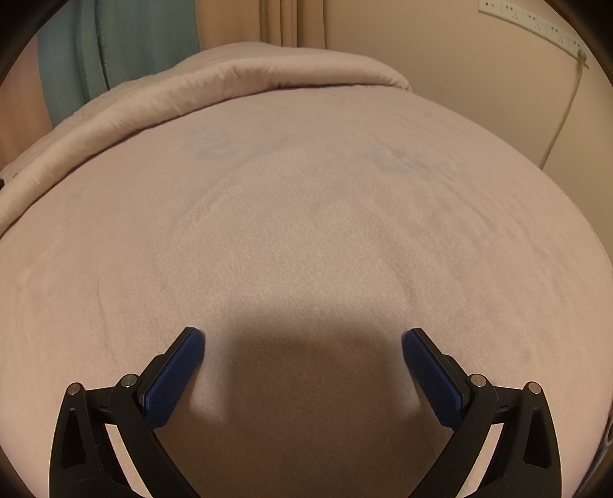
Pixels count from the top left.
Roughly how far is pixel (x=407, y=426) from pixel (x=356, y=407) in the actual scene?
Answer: roughly 1.1in
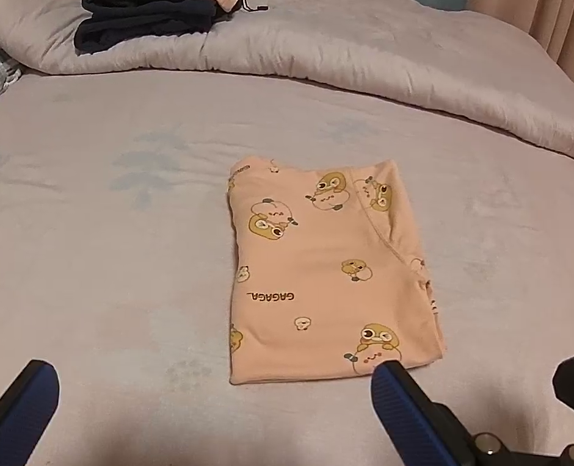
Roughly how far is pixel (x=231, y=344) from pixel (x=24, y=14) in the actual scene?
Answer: roughly 27.0in
